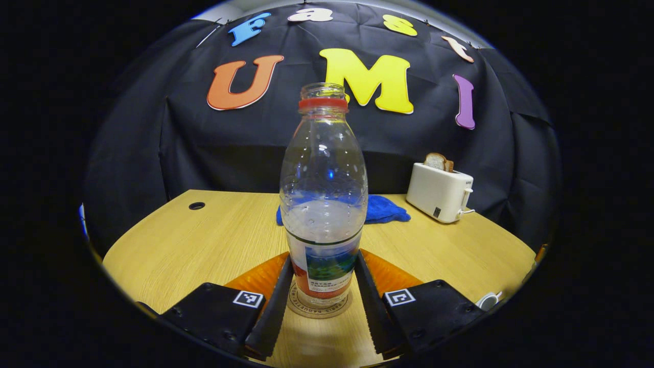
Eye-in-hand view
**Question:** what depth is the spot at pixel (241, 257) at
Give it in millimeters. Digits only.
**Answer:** 224

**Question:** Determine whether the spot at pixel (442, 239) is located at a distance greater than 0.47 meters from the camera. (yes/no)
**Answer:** no

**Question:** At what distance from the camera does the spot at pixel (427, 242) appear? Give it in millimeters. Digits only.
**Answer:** 297

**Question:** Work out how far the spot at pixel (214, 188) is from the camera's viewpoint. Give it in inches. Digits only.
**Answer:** 20.5

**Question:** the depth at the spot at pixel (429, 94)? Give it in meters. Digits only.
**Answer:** 0.451

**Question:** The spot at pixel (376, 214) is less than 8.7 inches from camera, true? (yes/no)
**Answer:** no

